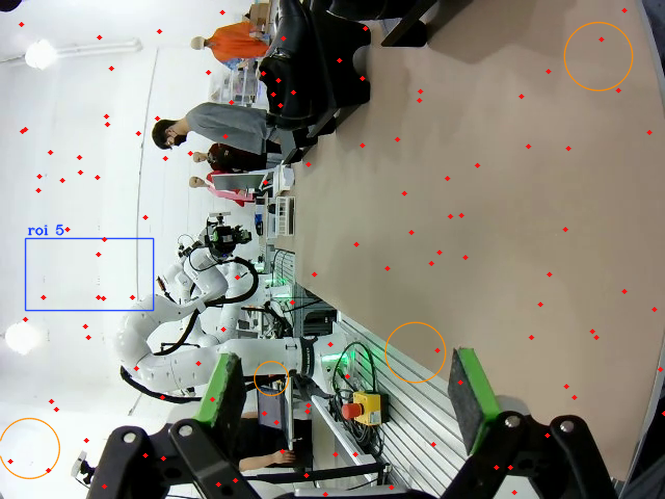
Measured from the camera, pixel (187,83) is 4.8 m away.
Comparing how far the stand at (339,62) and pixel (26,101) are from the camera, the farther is pixel (26,101).
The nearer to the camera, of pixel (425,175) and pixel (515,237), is pixel (515,237).
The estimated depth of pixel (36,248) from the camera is 4.1 m.
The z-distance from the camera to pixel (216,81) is 5.0 m.
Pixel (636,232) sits 0.2 m from the camera.
